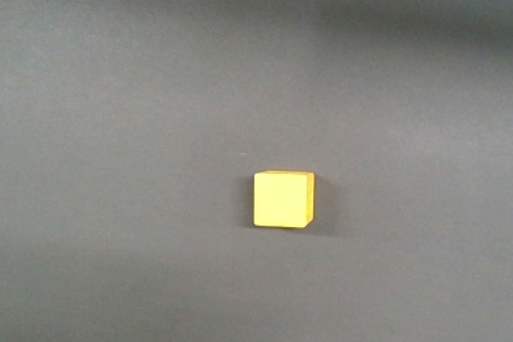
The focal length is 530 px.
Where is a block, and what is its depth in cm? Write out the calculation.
Pixel: (283, 192)
Opposite edges: (255, 198), (313, 200)
Span in pixels = √((313 − 255)² + (200 − 198)²) = 58 px
True span ≈ 5.4 cm
Distance = focal length × true span ÷ span in pixels = 530 × 5.4 ÷ 58 = 49.3 cm
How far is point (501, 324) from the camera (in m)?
0.54
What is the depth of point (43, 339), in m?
0.58
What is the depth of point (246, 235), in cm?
55.1
